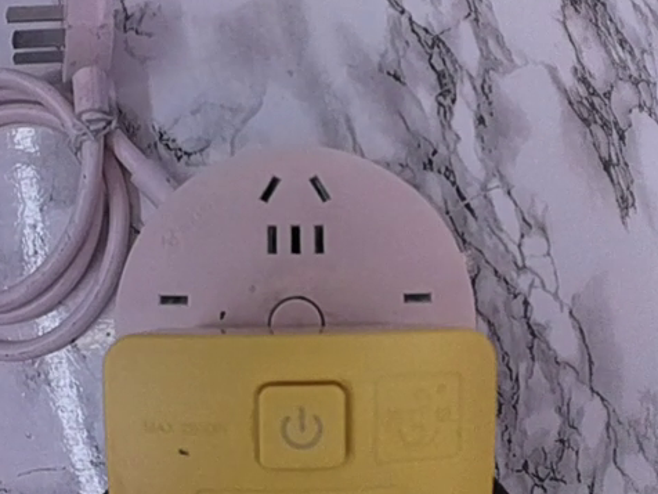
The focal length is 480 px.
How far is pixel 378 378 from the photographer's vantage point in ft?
0.21

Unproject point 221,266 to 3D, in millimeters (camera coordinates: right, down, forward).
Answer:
(-28, 5, 124)

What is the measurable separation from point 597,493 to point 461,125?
0.541ft

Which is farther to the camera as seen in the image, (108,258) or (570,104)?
(570,104)

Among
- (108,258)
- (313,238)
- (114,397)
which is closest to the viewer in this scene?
(114,397)

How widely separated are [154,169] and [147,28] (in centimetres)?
5.9

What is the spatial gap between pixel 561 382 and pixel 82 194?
7.38 inches

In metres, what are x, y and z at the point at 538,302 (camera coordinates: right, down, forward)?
(0.079, 0.021, 0.168)

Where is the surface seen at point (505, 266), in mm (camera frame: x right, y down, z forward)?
(65, 7, 167)

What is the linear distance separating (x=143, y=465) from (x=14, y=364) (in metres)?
0.12

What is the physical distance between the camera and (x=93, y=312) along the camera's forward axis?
0.485 ft

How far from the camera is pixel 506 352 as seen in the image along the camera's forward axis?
16.5cm

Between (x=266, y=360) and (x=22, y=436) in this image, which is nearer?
(x=266, y=360)

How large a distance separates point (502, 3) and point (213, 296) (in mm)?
167

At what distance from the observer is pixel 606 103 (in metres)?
0.18

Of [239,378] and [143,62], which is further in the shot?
[143,62]

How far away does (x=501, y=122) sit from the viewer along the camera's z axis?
0.565 feet

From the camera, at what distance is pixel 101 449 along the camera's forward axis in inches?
5.69

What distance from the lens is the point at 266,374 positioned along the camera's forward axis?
6.2cm

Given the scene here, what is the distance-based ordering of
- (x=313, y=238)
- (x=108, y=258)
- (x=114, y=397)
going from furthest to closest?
1. (x=108, y=258)
2. (x=313, y=238)
3. (x=114, y=397)

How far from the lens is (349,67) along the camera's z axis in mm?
167

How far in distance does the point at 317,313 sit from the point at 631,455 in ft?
0.54

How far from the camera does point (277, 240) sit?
4.96 inches
